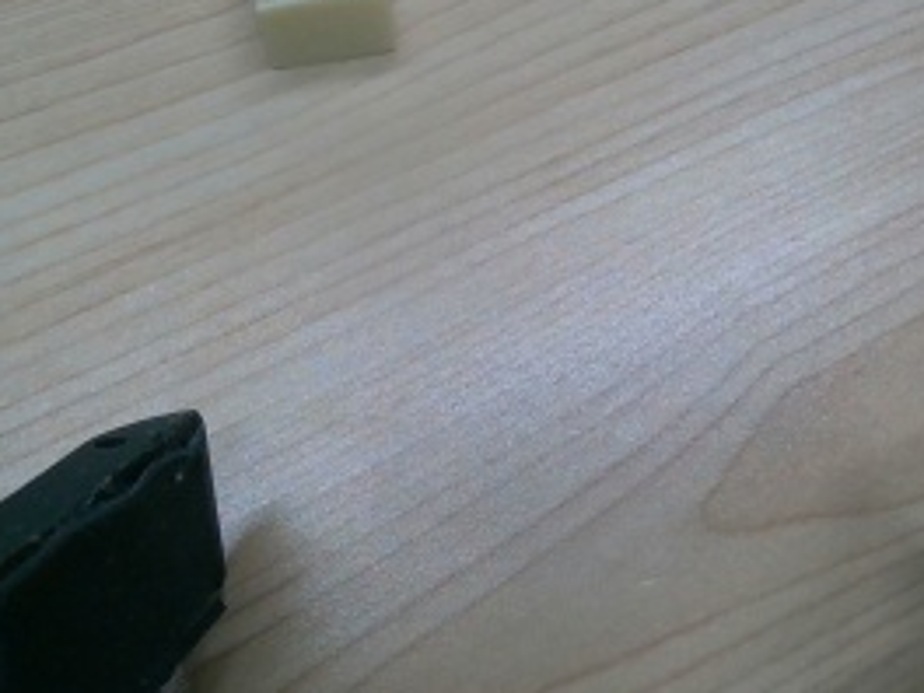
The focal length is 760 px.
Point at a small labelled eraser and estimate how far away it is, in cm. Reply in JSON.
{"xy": [323, 33], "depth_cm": 13.2}
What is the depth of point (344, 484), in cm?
10.2
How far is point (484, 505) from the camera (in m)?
0.101
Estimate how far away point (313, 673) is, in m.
0.092
